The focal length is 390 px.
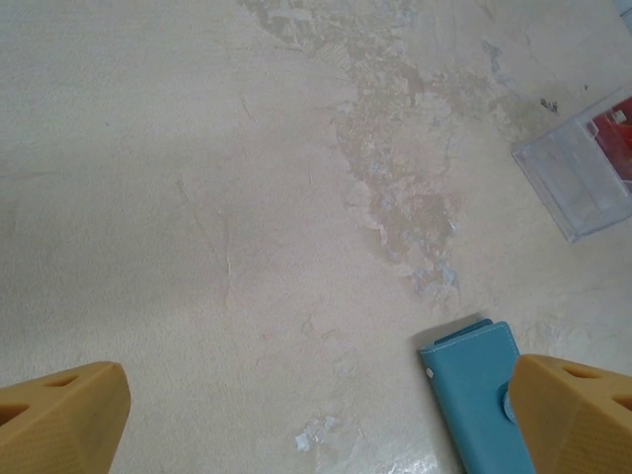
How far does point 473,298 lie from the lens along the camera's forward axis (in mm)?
297

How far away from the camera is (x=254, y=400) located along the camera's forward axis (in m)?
0.21

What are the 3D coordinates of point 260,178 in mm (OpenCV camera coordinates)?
(-34, -37, 252)

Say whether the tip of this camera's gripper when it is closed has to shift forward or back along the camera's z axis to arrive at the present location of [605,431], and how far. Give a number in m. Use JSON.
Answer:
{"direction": "back", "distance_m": 0.029}

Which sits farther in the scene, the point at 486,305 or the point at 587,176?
the point at 587,176

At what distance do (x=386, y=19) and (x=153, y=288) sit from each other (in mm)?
318

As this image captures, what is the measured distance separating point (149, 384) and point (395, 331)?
15.3cm

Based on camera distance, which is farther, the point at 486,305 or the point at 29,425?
the point at 486,305

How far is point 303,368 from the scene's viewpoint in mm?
225

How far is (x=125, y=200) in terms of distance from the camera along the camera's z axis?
0.21 m

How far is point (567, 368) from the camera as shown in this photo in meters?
0.08

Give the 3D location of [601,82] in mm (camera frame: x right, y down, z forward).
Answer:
(388, -203, 509)

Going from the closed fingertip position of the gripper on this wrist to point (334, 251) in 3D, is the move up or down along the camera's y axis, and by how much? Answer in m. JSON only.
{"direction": "up", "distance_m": 0.023}

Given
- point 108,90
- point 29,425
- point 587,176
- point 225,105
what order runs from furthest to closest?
point 587,176 → point 225,105 → point 108,90 → point 29,425

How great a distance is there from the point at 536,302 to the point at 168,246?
297 mm

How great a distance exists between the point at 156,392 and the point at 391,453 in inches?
5.61

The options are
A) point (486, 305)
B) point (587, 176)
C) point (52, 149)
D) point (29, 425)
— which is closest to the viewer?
point (29, 425)

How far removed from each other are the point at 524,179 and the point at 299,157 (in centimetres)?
23.8

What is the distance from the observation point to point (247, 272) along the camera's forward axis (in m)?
0.23

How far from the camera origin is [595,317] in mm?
352

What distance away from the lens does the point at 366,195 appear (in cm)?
28.4

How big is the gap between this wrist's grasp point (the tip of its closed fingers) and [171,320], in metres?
0.13

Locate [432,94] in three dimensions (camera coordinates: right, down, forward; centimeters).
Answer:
(11.0, -12.9, 35.2)

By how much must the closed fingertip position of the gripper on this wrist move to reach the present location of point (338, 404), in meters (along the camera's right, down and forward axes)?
(0.015, 0.066, 0.133)

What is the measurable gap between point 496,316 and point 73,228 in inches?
11.62

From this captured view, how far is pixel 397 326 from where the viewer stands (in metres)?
0.26
